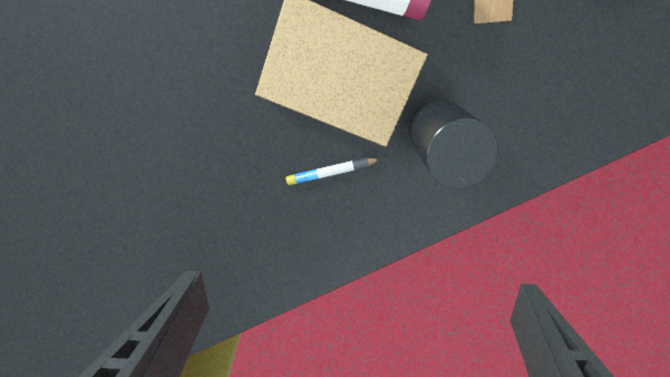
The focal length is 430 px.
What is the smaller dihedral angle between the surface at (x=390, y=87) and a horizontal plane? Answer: 0 deg
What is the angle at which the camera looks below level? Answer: 69 deg
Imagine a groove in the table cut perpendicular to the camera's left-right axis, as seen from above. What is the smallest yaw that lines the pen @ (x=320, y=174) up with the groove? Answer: 78 deg
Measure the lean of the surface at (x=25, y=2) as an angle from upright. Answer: 90 deg
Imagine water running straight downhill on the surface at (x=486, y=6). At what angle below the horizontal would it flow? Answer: 0 deg
